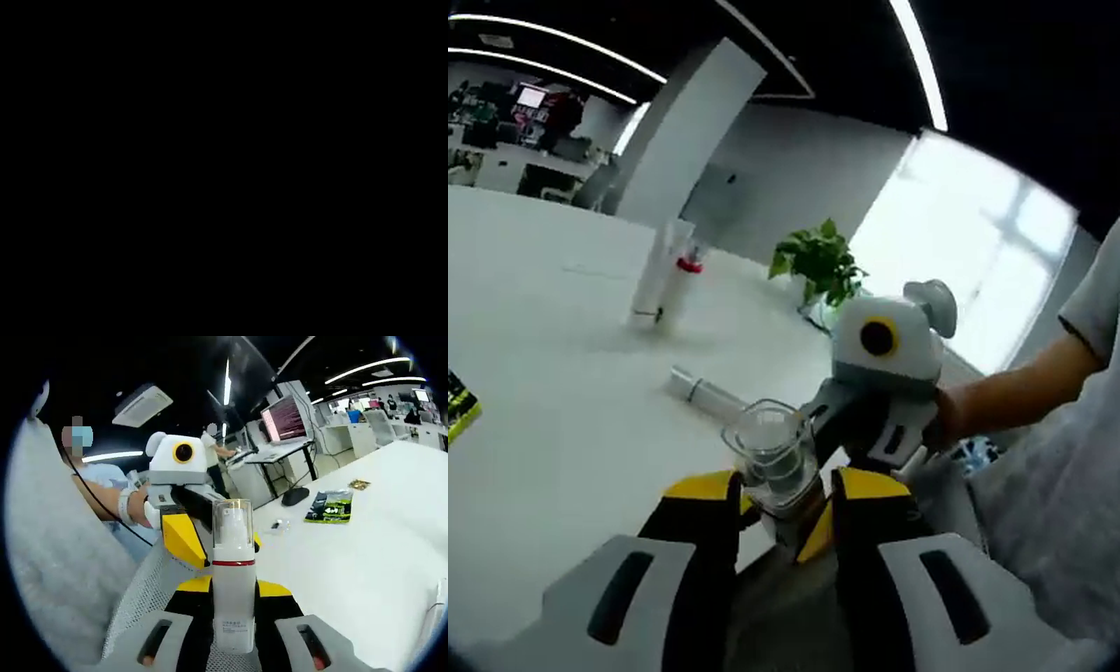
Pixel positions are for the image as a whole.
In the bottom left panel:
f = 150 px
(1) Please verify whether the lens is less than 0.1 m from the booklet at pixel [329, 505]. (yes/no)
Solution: No.
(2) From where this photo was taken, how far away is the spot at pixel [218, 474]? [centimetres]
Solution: 236.4 cm.
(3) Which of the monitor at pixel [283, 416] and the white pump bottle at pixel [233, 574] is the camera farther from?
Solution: The monitor.
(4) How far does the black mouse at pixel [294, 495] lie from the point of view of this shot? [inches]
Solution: 16.7 in.
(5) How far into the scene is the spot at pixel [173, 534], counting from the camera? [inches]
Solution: 3.8 in.
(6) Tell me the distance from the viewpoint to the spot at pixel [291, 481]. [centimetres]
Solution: 191.3 cm.
